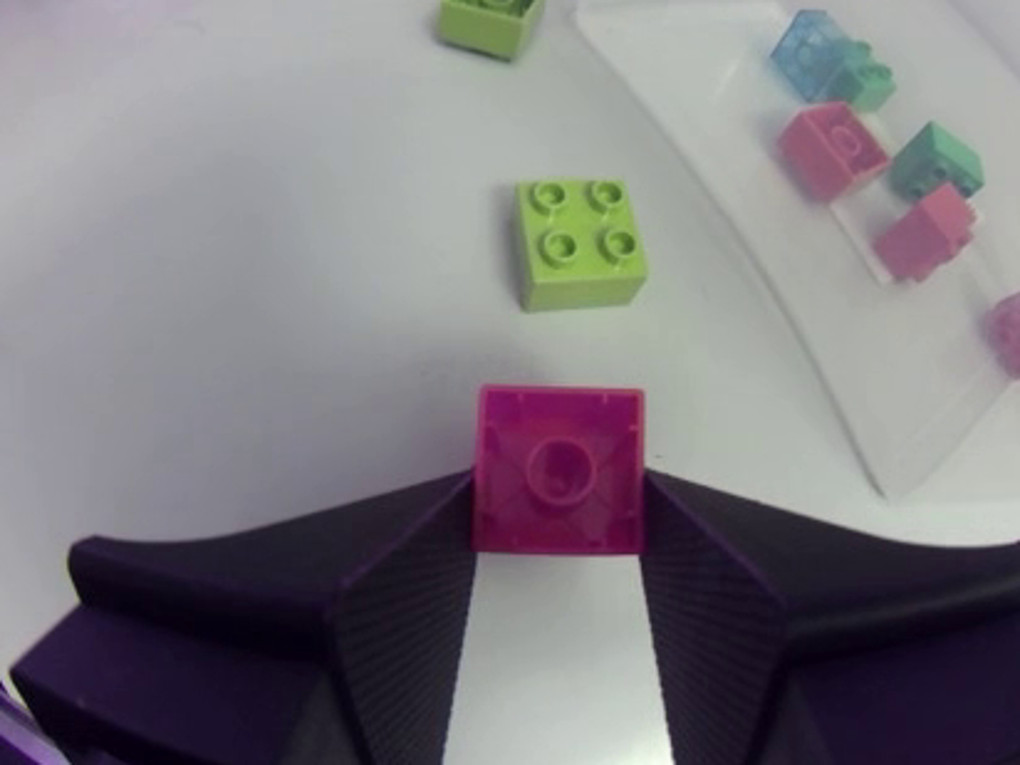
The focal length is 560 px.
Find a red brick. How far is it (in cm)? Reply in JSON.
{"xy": [558, 469], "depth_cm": 10.4}
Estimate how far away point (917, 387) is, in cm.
17.6
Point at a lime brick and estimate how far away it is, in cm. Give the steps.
Position in the image: (583, 241)
Edge pixels: (575, 179), (587, 307)
Span in pixels = √((587 - 575)² + (307 - 179)²) = 129 px
Real span ≈ 3.6 cm
Depth = focal length × real span / span in pixels = 560 × 3.6 / 129 = 15.6 cm
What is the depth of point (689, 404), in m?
0.156
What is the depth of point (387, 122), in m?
0.173
